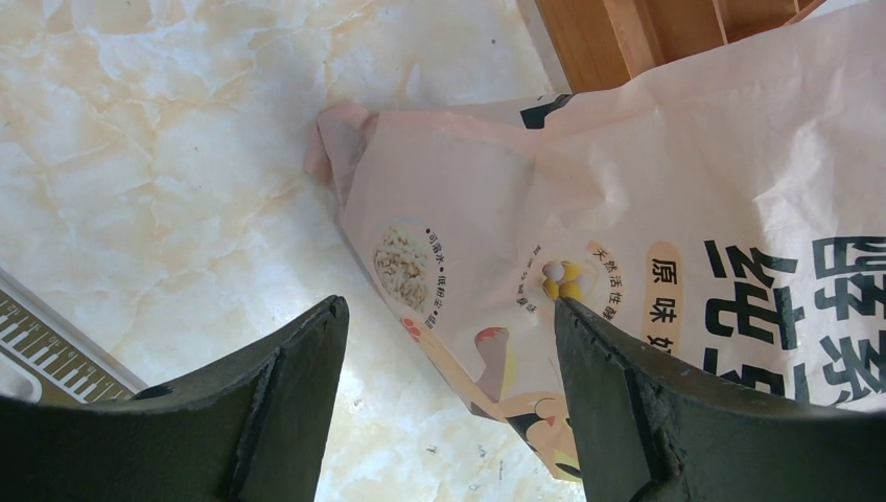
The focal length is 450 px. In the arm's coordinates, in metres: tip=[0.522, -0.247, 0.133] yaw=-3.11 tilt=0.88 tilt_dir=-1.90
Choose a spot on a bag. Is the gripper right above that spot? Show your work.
Bag: pixel (669, 199)
Where the gripper would land: (407, 290)
Error right in the picture: about 0.061 m
Error up in the picture: about 0.036 m
Picture right, in the arm's axes = (cos(yaw), sin(yaw)) = (cos(-3.11), sin(-3.11)) = (-1.000, -0.032)
Picture up, in the arm's axes = (-sin(yaw), cos(yaw)) = (0.032, -1.000)
Move = error right * picture right + error up * picture up = 0.061 * (-1.000, -0.032) + 0.036 * (0.032, -1.000) = (-0.060, -0.038) m
Goal = tip + move = (0.522, -0.247) + (-0.060, -0.038) = (0.462, -0.285) m
Distance to move = sqrt((-0.060)^2 + (-0.038)^2) = 0.071 m
Lined up (within 0.02 m)? 0.071 >= 0.02, so no
